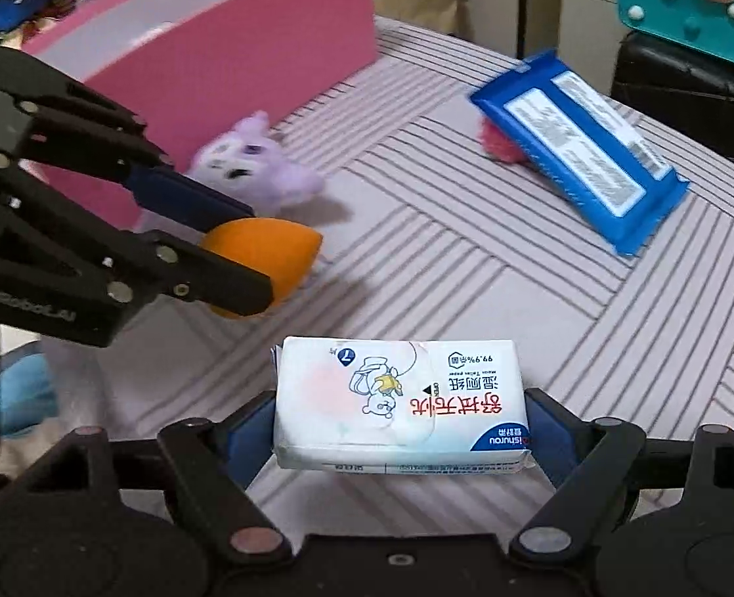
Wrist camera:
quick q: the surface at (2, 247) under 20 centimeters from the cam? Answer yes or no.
Yes
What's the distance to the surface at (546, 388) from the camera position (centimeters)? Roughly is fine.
20
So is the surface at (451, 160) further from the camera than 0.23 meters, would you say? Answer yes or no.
Yes
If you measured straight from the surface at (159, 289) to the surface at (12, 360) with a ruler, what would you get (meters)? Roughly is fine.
0.58
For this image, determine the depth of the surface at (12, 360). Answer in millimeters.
534
